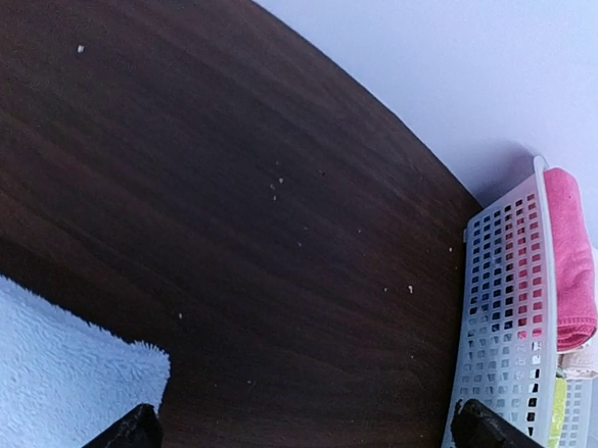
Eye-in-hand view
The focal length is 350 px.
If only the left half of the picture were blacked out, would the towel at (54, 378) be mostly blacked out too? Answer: yes
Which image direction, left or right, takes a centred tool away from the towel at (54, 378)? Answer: right
